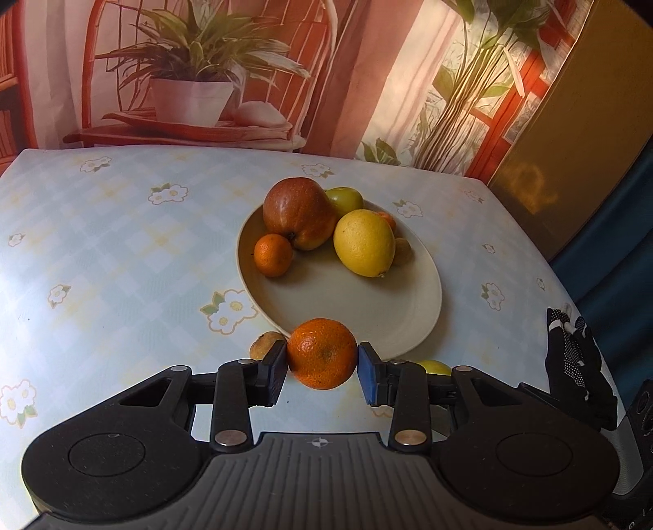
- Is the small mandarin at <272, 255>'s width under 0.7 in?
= no
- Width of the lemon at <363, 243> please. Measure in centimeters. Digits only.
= 5
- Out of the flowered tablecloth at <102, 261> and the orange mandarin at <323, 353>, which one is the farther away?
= flowered tablecloth
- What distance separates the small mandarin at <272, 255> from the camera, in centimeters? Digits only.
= 24
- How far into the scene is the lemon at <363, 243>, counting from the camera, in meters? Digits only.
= 0.26
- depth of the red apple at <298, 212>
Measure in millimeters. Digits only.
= 256
